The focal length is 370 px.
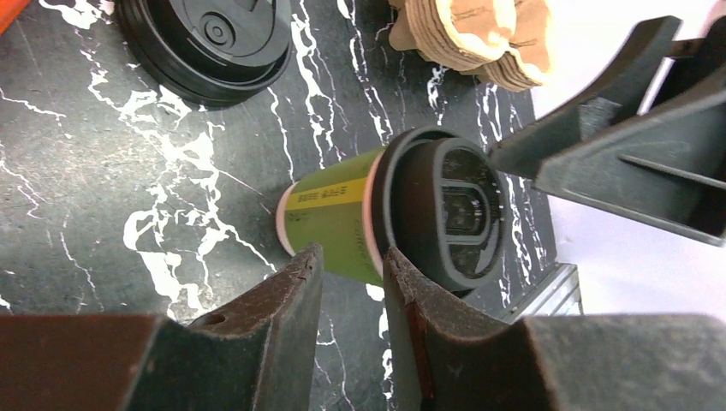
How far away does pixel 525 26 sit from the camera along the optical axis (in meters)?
0.395

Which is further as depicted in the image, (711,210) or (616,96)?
(616,96)

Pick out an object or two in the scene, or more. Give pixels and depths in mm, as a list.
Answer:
- takeout coffee (334,218): 186 mm

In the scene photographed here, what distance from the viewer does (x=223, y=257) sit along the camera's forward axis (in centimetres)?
21.9

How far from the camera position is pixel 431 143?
16.8 centimetres

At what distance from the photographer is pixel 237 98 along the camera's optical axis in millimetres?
211

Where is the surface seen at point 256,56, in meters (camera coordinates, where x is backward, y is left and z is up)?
(-0.196, 0.053, 0.081)

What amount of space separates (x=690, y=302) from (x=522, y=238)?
0.853 ft

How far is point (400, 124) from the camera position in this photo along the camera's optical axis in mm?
333

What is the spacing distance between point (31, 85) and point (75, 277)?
0.089 metres

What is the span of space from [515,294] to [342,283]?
29.0 centimetres

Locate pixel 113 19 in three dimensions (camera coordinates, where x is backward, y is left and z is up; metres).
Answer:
(-0.186, 0.124, 0.097)

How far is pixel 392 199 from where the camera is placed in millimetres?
162

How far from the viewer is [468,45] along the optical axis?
286mm

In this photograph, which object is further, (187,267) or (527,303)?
(527,303)

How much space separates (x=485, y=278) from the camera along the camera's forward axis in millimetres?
175

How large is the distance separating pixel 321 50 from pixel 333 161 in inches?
3.30

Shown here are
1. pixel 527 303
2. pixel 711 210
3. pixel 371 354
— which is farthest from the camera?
pixel 527 303
